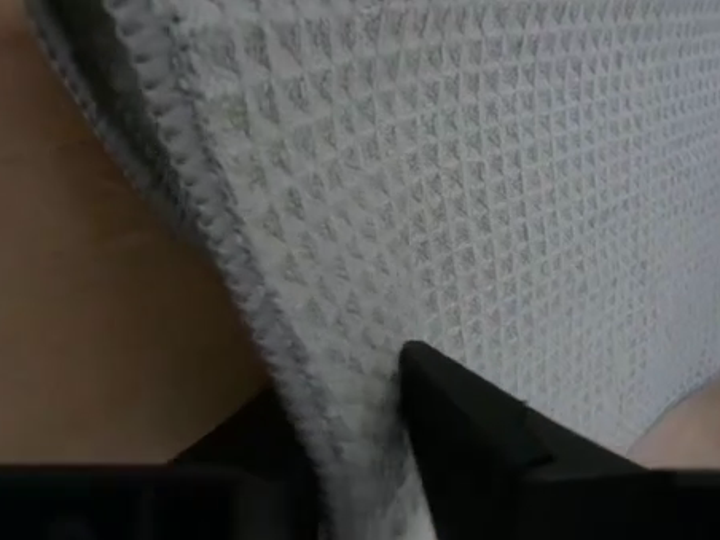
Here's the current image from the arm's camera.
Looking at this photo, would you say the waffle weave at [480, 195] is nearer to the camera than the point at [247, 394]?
No.
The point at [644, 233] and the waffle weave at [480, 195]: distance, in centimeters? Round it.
10 cm.
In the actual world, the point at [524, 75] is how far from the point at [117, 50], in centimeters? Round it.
10 cm.
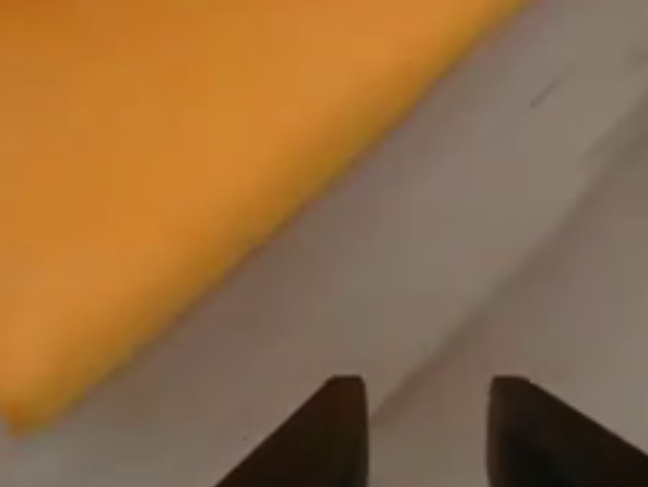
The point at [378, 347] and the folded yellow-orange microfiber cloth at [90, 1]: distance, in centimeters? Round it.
9 cm.
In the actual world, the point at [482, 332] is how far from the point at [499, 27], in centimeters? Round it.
7 cm.
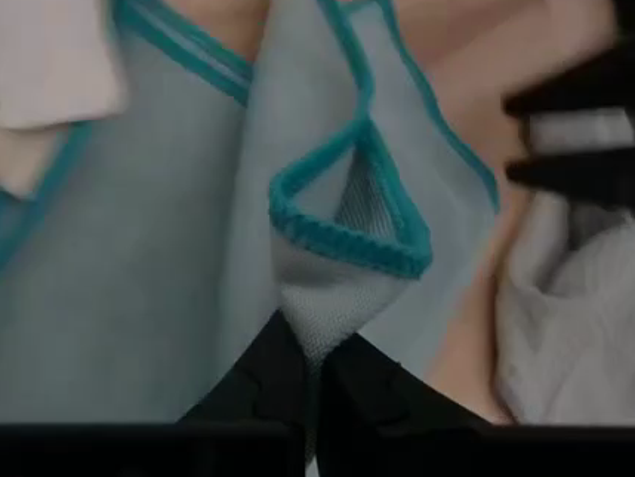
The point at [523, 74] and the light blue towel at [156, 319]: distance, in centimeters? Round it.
28 cm.
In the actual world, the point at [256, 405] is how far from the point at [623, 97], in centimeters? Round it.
19 cm.
